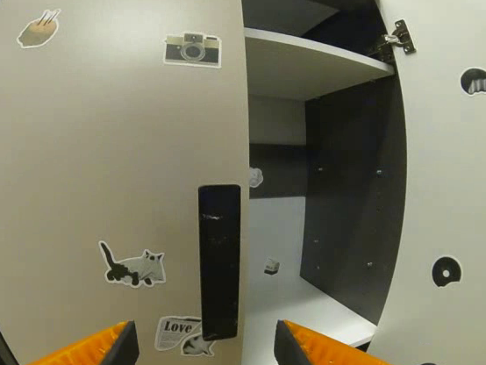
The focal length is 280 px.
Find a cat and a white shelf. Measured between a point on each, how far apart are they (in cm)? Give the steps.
Cat: pixel (133, 269), depth: about 21.7 cm
White shelf: pixel (308, 63), depth: about 31.6 cm
Difference in the image plane: about 33.8 cm
Depth difference = 31.6 - 21.7 = 9.9 cm
Total distance = sqrt(difference in the image plane^2 + depth difference^2) = sqrt(33.8^2 + 9.9^2) = 35.2 cm
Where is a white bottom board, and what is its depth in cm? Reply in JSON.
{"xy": [299, 314], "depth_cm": 42.7}
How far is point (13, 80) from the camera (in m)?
0.169
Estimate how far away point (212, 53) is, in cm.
20.5
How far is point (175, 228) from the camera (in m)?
0.220
